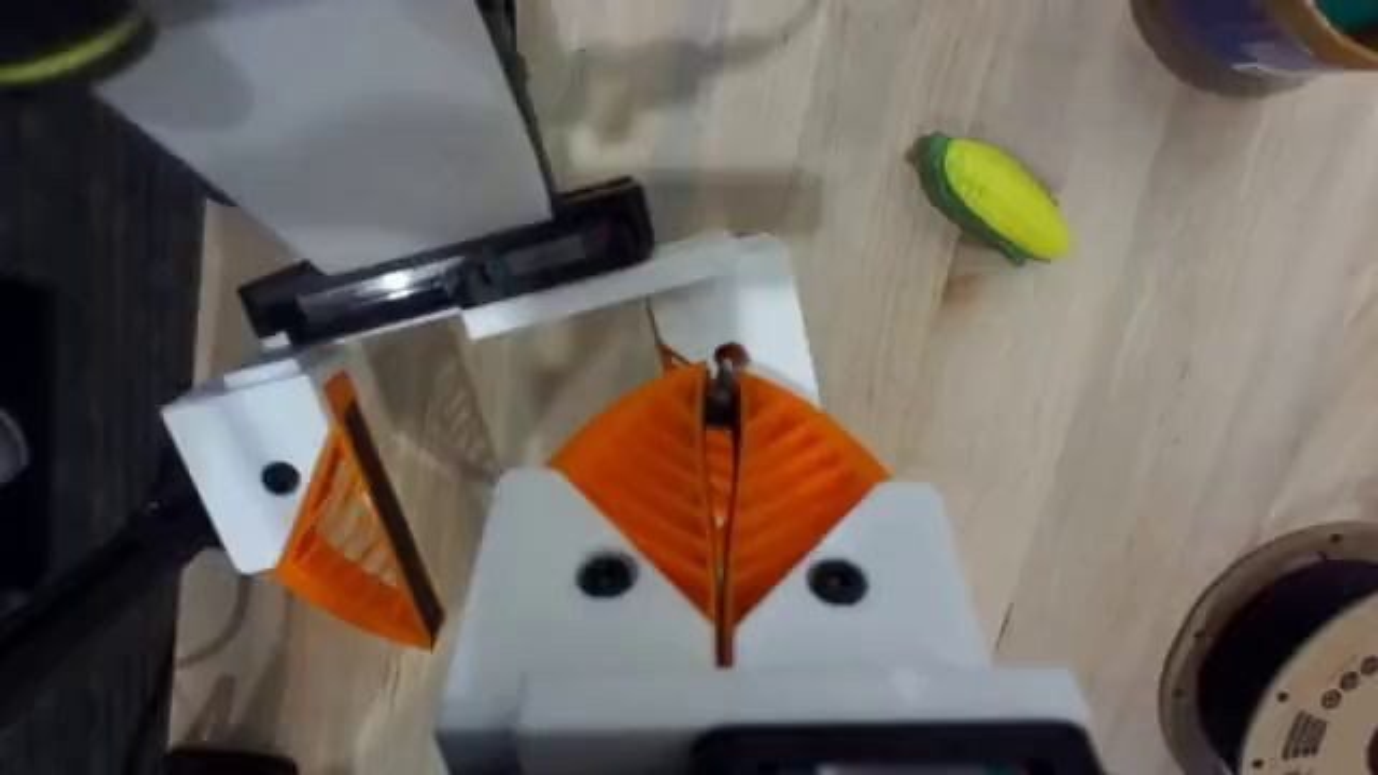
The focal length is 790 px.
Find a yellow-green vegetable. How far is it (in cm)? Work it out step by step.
Location: (987, 194)
Endpoints: (918, 147), (1066, 246)
Size in pixels = sqrt((1066 - 918)^2 + (246 - 147)^2) = 178 px
Real size: about 8.7 cm
Distance = focal length * real size / size in pixels = 790 * 8.7 / 178 = 38.6 cm
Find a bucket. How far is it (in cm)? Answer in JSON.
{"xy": [1241, 46], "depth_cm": 34.4}
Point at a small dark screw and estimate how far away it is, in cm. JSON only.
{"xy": [834, 578], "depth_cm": 12.5}
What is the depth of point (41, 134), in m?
1.107
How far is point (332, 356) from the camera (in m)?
0.229
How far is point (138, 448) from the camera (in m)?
1.220
